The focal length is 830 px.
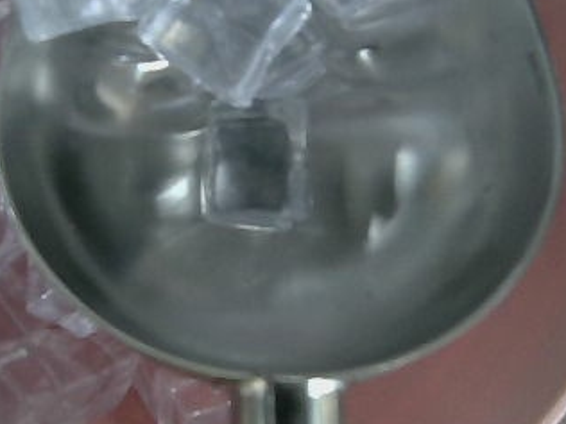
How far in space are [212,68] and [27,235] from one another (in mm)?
42

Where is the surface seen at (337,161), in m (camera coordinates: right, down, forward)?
(0.009, -0.008, 0.142)

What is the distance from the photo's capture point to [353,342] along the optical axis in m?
0.12

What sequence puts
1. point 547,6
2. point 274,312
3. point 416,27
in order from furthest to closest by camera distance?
point 547,6, point 416,27, point 274,312

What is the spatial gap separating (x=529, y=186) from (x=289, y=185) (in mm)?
40

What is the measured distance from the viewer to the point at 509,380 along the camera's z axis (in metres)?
0.19

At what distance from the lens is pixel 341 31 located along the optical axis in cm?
15.0

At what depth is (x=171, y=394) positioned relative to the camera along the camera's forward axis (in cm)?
20.7

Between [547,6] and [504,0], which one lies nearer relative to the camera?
[504,0]

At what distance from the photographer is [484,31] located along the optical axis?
0.15 metres

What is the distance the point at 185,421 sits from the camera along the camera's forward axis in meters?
0.20

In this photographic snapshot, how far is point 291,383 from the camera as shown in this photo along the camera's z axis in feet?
0.35

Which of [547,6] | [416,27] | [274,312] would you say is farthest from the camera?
[547,6]

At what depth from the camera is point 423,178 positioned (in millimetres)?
142

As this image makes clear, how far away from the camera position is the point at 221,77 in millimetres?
142

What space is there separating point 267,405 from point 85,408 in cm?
10.3

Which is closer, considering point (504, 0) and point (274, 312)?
point (274, 312)

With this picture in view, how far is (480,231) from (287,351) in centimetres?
4.1

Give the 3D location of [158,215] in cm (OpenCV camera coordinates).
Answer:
(-2.1, 0.1, 13.7)

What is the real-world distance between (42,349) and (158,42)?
0.281ft

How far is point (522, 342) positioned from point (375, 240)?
73mm

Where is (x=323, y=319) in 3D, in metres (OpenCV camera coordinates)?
(0.006, 0.016, 0.127)
